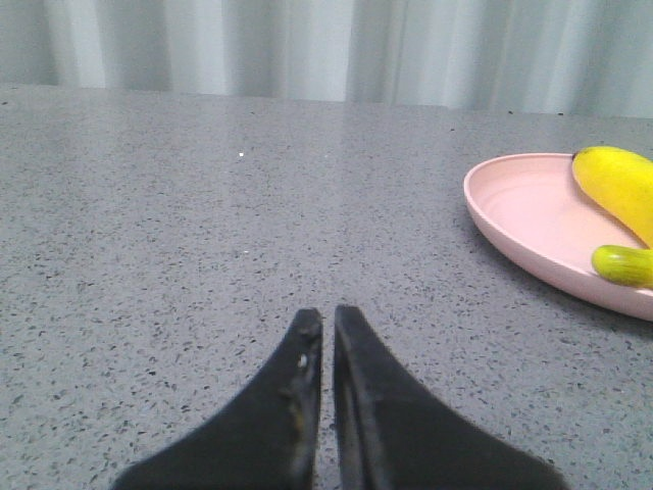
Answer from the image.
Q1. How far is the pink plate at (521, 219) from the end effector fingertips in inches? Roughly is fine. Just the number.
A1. 10

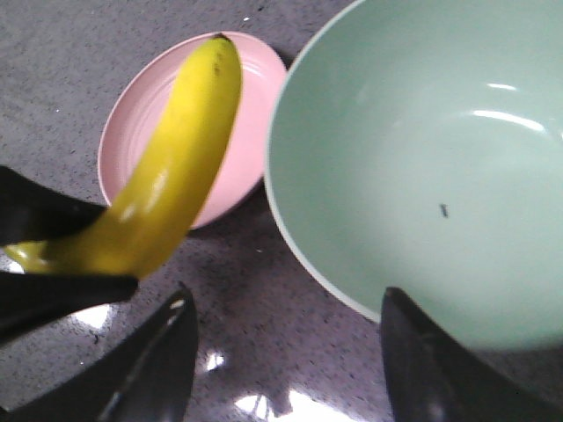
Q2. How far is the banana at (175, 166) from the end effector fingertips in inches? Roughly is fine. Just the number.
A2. 5

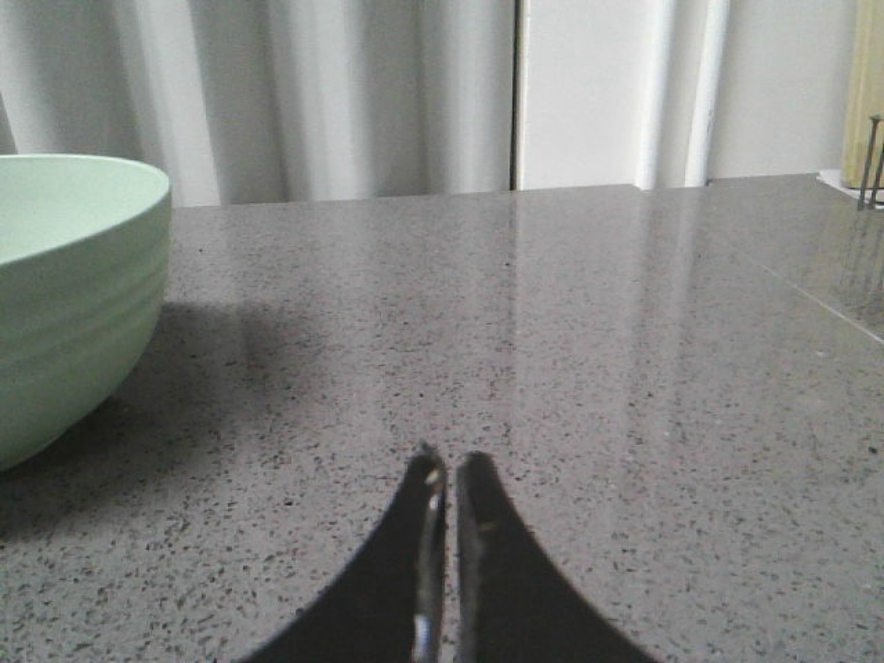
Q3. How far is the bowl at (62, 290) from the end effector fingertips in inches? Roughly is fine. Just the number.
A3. 6

